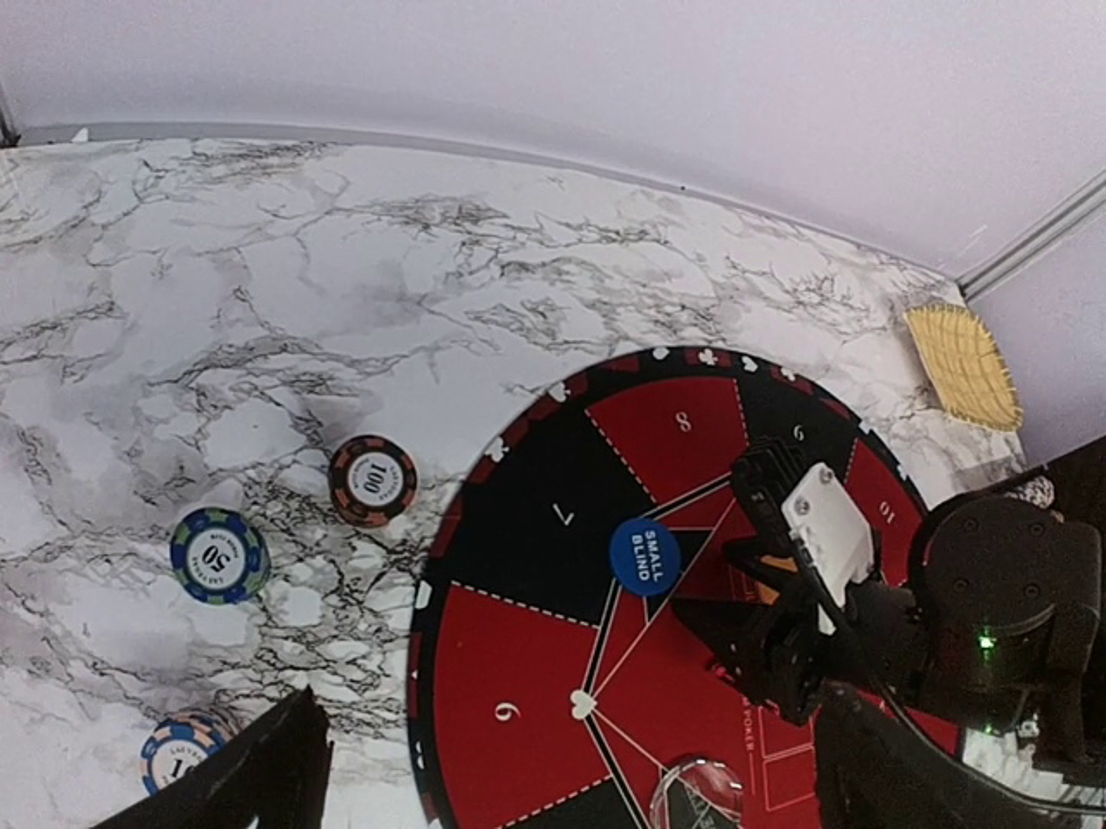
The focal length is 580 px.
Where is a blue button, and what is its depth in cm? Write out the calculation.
Pixel: (643, 544)
Opposite edges: (645, 518), (645, 596)
Size in the image = 596 - 518 = 78 px
True size ≈ 4.8 cm
Depth = focal length · true size / size in the image = 580 · 4.8 / 78 = 35.7 cm
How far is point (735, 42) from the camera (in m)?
0.379
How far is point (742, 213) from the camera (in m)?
0.539
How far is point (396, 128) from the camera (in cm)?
41.9
